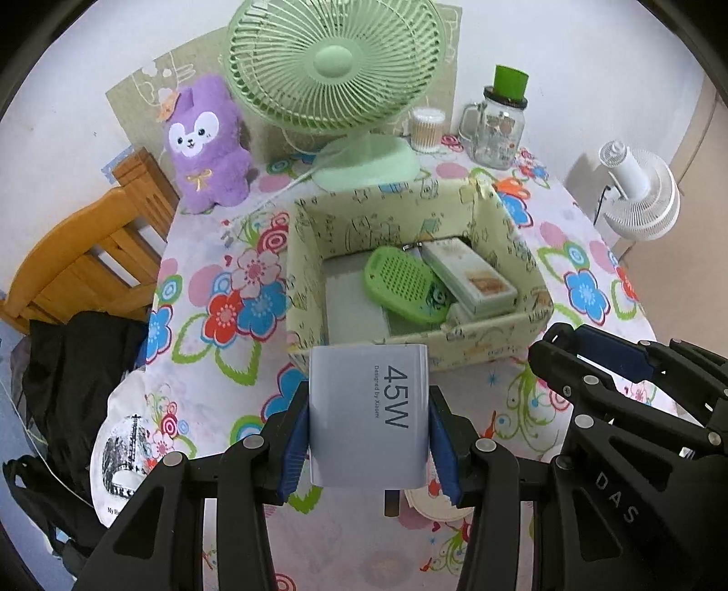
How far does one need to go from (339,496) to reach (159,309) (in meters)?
0.33

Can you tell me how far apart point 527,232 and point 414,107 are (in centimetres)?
30.5

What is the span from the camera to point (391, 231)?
0.28 meters

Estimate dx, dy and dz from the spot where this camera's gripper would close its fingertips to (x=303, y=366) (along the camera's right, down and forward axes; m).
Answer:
(-0.044, 0.000, 0.060)

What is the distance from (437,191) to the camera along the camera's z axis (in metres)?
0.24

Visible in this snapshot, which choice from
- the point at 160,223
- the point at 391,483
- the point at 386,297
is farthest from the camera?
the point at 160,223

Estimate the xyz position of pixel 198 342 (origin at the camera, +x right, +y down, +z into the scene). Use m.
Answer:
(-0.202, 0.030, 0.291)

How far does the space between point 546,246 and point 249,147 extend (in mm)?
513

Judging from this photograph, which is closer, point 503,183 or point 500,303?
point 500,303

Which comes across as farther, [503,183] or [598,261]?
[503,183]

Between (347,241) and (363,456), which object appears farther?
(347,241)

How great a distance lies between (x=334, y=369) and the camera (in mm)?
102

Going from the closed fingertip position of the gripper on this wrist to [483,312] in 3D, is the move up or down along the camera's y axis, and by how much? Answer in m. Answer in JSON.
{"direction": "up", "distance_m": 0.039}

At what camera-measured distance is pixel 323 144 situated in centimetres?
44.4

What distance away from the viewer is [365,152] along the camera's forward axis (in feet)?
1.22

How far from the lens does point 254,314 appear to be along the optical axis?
0.30 metres

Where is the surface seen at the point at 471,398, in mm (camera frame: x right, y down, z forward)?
(100, 78, 248)

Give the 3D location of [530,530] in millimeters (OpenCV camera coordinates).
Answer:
(163, 212, 180)

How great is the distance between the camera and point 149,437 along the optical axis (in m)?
0.24

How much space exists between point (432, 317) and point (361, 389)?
0.555ft

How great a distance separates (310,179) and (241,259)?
175 mm

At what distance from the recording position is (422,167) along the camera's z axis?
40.2 cm

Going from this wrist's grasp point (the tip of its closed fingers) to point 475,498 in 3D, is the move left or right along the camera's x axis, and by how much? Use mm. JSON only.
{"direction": "right", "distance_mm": 30}

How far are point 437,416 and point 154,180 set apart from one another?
21.48 inches

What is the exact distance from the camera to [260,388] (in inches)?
10.36

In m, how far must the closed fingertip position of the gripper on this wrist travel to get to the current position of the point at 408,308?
0.13

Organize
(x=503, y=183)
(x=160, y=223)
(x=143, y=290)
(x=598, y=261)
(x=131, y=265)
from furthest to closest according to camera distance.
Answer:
(x=143, y=290) → (x=131, y=265) → (x=160, y=223) → (x=503, y=183) → (x=598, y=261)
